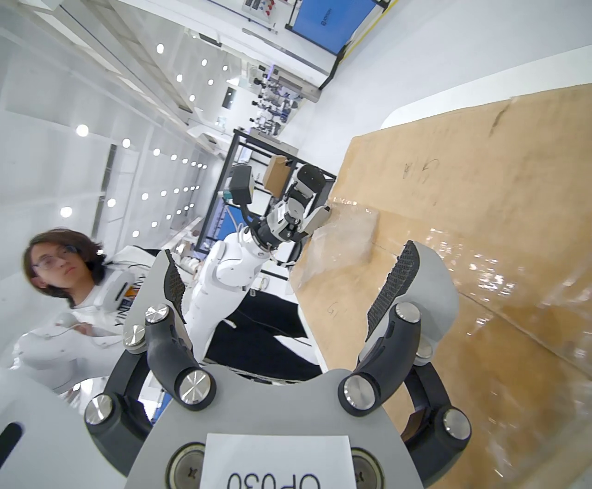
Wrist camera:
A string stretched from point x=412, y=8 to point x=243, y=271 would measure 286.7 cm.
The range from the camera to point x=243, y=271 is 44.7 cm.
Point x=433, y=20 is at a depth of 145.4 cm.
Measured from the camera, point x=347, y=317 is 20.8 cm away.
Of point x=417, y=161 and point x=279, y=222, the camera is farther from point x=279, y=222.
